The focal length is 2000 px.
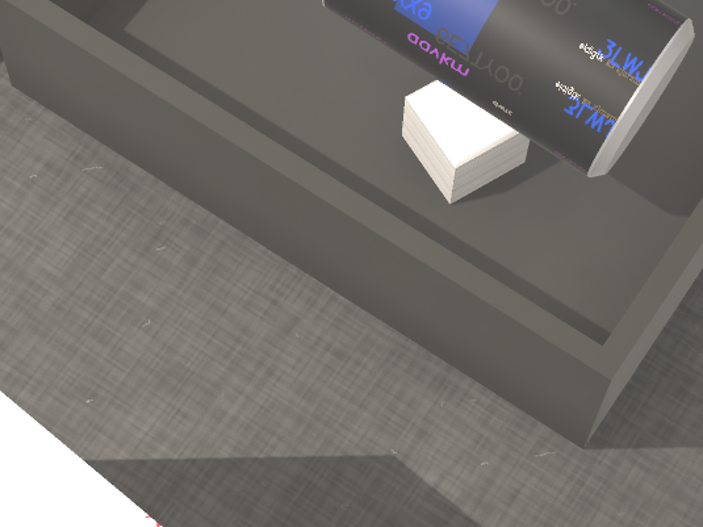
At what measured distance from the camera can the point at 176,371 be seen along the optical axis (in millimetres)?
733

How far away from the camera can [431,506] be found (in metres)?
0.715

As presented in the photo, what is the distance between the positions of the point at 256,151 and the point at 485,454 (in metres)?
0.139

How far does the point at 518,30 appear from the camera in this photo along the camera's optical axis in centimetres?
68.1

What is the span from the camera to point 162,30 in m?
0.785

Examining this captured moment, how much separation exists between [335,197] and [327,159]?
3.43 inches

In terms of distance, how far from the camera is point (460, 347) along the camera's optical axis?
71.5 centimetres

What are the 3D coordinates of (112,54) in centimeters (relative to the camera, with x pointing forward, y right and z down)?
(69.9, -8.3, -7.3)

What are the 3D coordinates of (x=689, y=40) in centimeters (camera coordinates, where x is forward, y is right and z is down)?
(69.0, 11.7, -7.7)

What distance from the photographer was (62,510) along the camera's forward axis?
1.251ft

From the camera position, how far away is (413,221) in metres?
0.755

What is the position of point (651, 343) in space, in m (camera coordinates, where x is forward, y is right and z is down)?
(0.731, 0.110, 0.029)

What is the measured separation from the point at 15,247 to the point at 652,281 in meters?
0.241

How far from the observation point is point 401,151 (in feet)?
2.514

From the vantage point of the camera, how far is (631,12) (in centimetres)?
68.3
